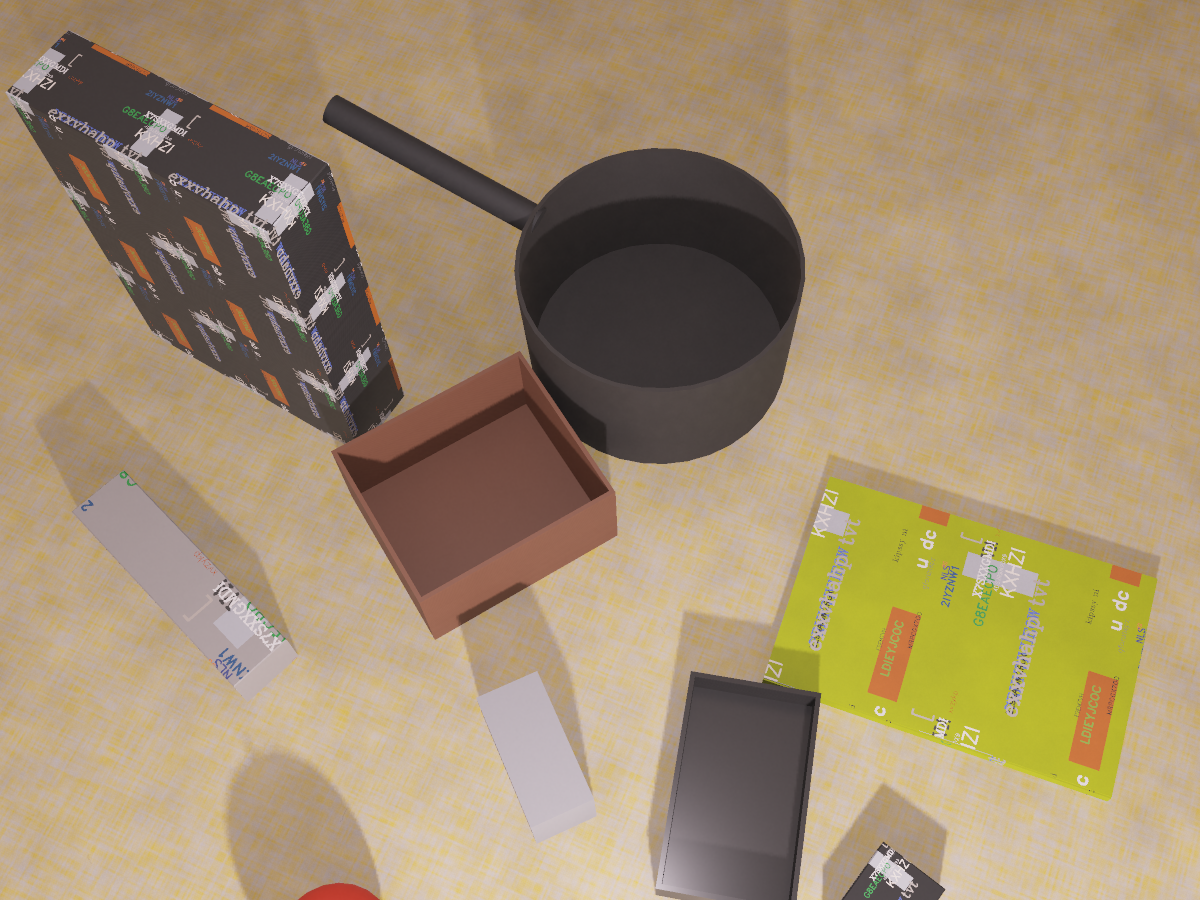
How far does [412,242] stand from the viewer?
1.114 metres

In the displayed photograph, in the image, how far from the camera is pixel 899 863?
86.5cm

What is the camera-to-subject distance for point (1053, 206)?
111.0 cm

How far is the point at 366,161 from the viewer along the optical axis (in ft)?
3.777

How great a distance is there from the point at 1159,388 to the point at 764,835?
1.469 feet

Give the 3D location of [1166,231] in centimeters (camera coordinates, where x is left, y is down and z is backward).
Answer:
(-44.5, -17.1, -109.7)

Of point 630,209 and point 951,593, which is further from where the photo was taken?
point 630,209

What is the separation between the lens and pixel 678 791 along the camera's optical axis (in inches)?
35.91

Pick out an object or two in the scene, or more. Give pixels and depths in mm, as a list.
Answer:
- bin [478, 493]: 1011 mm
- book [966, 636]: 946 mm

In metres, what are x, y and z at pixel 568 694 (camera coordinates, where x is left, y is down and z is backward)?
(0.021, 0.166, -0.946)

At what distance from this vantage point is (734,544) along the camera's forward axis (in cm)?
99.1

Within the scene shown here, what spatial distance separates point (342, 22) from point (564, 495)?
49.9 centimetres

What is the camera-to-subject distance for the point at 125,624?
0.978 metres

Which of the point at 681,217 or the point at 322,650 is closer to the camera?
the point at 322,650

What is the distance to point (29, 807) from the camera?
3.030 feet

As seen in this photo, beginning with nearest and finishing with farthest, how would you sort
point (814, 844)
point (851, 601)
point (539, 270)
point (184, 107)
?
point (184, 107), point (814, 844), point (851, 601), point (539, 270)

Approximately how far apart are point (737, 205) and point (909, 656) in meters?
0.347

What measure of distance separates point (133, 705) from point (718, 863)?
408 millimetres
